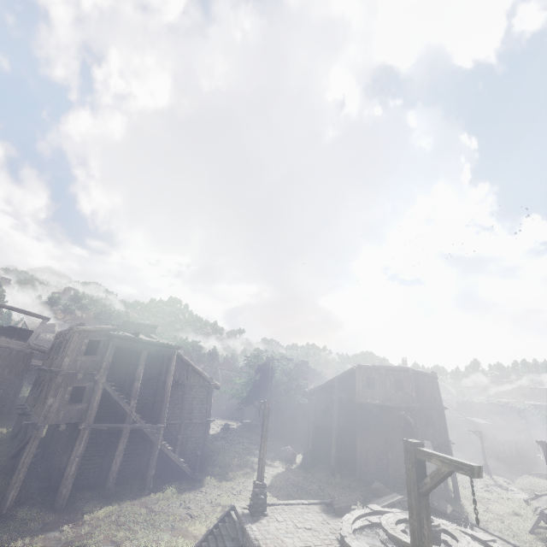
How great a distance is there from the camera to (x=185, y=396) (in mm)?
23016

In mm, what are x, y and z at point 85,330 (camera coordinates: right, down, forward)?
(-12133, 3676, 17688)

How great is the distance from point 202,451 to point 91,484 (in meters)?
7.98

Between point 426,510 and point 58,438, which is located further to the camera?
point 58,438

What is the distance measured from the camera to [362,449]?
24.7m

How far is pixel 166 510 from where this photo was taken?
51.0 ft

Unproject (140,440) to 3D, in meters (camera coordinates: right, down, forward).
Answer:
(-9.77, 12.29, 20.11)

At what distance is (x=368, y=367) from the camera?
25266 mm

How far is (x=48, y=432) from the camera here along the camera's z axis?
21.9 m

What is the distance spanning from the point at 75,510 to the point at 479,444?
63847mm

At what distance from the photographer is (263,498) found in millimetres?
12922

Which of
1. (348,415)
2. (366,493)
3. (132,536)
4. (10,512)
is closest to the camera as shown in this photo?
(132,536)

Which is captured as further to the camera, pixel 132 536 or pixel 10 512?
pixel 10 512

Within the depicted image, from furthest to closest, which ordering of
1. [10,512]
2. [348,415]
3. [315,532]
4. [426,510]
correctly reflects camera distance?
[348,415] > [10,512] > [315,532] > [426,510]

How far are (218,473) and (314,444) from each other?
10938 millimetres

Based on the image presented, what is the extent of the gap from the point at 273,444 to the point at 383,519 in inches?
1019

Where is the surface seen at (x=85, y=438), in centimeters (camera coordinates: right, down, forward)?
(-1118, 976, 1622)

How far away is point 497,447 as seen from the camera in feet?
163

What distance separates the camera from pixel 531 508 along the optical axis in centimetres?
2081

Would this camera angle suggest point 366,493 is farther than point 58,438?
Yes

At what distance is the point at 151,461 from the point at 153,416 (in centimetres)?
329

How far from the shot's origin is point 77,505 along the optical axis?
1523 centimetres

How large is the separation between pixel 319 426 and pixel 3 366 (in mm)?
30224
